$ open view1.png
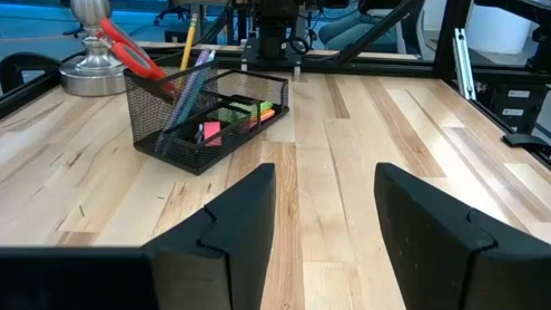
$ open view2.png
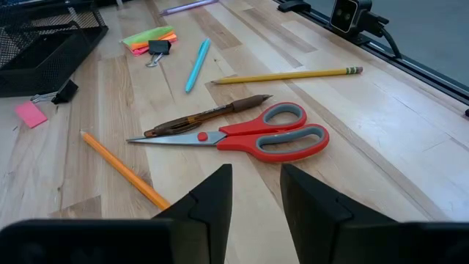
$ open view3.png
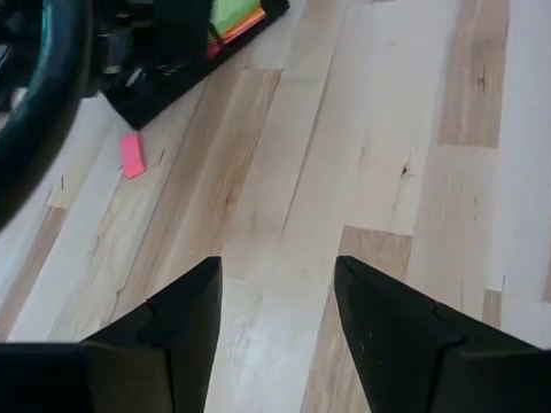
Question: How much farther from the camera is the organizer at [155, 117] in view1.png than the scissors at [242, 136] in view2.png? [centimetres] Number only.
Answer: 19.7

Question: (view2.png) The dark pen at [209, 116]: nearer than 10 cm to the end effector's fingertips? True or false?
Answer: false

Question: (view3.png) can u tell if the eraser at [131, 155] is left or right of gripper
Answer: left

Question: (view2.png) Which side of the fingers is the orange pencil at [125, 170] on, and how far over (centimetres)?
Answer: 11.1 left

